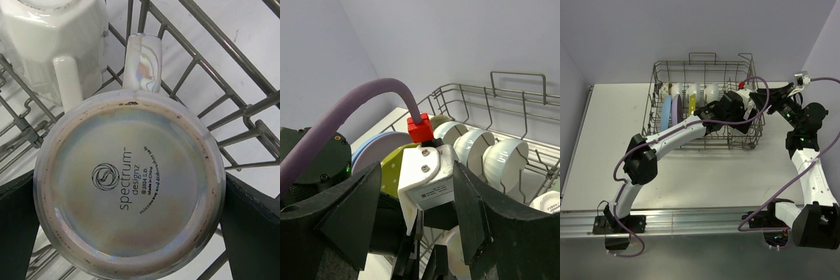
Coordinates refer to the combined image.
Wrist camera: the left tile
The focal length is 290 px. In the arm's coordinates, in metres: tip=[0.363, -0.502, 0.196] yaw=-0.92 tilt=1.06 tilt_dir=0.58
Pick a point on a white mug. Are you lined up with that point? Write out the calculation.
White mug: pixel (48, 27)
Going straight down, the gripper lands at: (131, 176)
Offset right in the image ≈ -0.051 m
Offset up in the image ≈ 0.090 m
Image right, in the arm's axes = (cos(yaw), sin(yaw)) = (cos(-0.92), sin(-0.92)) = (0.606, -0.796)
Image up, in the arm's axes = (-sin(yaw), cos(yaw)) = (0.796, 0.606)
Move = offset right * image right + offset up * image up = -0.051 * (0.606, -0.796) + 0.090 * (0.796, 0.606) = (0.041, 0.095) m
Goal = tip + move = (0.363, -0.502) + (0.041, 0.095) = (0.404, -0.407) m
Distance to move = sqrt(0.041^2 + 0.095^2) = 0.103 m
Lined up (within 0.02 m)? 0.103 >= 0.02, so no
